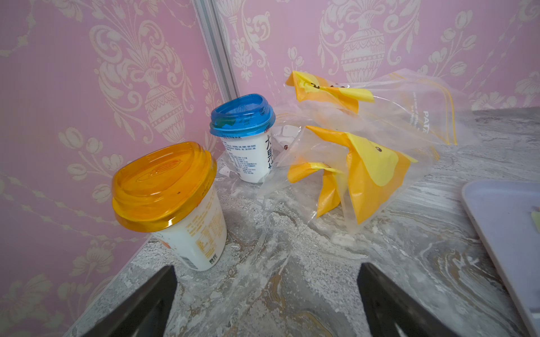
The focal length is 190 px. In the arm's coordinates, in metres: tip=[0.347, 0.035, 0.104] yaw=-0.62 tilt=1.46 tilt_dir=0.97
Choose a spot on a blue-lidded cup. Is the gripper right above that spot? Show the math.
Blue-lidded cup: pixel (245, 136)
Spot straight below the gripper: below the image
Offset right in the image: about -0.030 m
Offset up in the image: about 0.176 m
Image right, in the arm's axes = (cos(yaw), sin(yaw)) = (cos(-0.62), sin(-0.62)) = (0.814, -0.581)
Image up, in the arm's axes = (-sin(yaw), cos(yaw)) = (0.581, 0.814)
Move = offset right * image right + offset up * image up = -0.030 * (0.814, -0.581) + 0.176 * (0.581, 0.814) = (0.078, 0.161) m
Goal = tip + move = (0.347, 0.035) + (0.078, 0.161) = (0.425, 0.196) m
Length of the move = sqrt(0.078^2 + 0.161^2) = 0.179 m
Lined up (within 0.02 m)? 0.179 >= 0.02, so no
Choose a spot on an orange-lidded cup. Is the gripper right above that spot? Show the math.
Orange-lidded cup: pixel (166, 198)
Spot straight below the gripper: below the image
Offset right in the image: about -0.076 m
Offset up in the image: about 0.057 m
Image right, in the arm's axes = (cos(yaw), sin(yaw)) = (cos(-0.62), sin(-0.62)) = (0.814, -0.581)
Image up, in the arm's axes = (-sin(yaw), cos(yaw)) = (0.581, 0.814)
Move = offset right * image right + offset up * image up = -0.076 * (0.814, -0.581) + 0.057 * (0.581, 0.814) = (-0.029, 0.091) m
Goal = tip + move = (0.347, 0.035) + (-0.029, 0.091) = (0.318, 0.126) m
Length of the move = sqrt((-0.029)^2 + 0.091^2) = 0.096 m
Lined up (within 0.02 m)? 0.096 >= 0.02, so no
